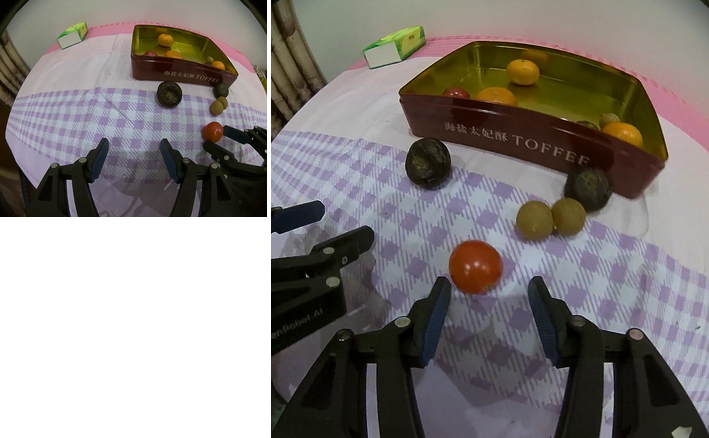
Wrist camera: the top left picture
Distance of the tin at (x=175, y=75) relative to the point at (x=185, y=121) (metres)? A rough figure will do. 0.08
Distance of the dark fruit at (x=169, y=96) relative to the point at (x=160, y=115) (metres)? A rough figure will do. 0.03
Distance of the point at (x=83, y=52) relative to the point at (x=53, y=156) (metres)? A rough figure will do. 0.28
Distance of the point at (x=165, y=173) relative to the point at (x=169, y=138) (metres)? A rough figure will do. 0.05
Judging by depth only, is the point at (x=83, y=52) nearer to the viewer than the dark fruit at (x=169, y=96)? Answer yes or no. no
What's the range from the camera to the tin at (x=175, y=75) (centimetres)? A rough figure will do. 16
